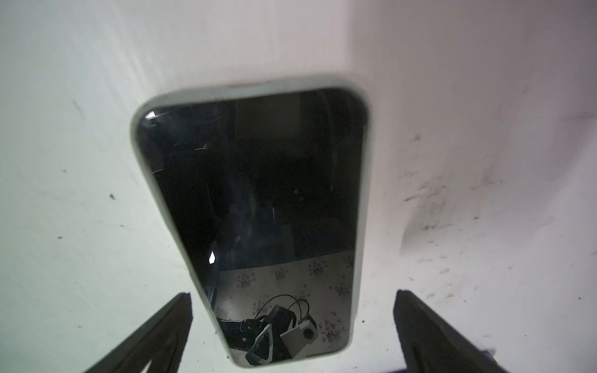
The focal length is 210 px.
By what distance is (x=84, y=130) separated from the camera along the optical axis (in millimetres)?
68

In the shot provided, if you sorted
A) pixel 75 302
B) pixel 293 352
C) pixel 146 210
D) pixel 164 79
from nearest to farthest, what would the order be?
pixel 164 79
pixel 146 210
pixel 75 302
pixel 293 352

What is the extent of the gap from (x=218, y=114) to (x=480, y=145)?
103 millimetres

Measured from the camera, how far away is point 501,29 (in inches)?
2.63

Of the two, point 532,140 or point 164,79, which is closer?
point 164,79

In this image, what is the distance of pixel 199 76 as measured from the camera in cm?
6.4

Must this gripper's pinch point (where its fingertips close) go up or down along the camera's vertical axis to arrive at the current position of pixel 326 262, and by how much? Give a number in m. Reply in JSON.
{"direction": "up", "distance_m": 0.017}

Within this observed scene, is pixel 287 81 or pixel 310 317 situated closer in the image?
pixel 287 81

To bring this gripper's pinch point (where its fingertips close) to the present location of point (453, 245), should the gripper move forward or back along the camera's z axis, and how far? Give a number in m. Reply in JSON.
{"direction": "forward", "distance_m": 0.020}

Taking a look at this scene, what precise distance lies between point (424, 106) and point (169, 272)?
0.425 feet

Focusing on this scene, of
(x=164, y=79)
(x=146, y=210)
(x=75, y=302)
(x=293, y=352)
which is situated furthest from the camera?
(x=293, y=352)

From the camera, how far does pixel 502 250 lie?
0.121 metres

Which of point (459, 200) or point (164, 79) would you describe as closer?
point (164, 79)

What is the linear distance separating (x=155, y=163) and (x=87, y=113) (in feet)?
0.077

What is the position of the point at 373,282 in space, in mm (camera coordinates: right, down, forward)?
(46, 54, 123)

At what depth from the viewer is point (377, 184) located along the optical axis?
0.297 ft

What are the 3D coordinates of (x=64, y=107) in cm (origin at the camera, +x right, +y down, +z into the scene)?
(-7.0, -2.2, 6.4)

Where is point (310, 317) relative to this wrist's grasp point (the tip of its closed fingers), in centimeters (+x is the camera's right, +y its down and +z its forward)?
(1.0, 1.8, 2.1)

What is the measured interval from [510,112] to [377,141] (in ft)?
0.173

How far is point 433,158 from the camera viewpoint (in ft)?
0.286

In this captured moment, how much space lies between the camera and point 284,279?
0.099 metres

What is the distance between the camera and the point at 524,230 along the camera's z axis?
0.376 ft

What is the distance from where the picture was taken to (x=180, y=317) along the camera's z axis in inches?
3.40

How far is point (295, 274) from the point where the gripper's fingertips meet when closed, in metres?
0.012

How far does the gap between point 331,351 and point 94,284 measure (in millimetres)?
136

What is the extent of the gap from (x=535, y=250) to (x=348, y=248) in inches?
4.87

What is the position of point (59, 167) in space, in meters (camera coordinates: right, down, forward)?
(-0.081, -0.005, 0.072)
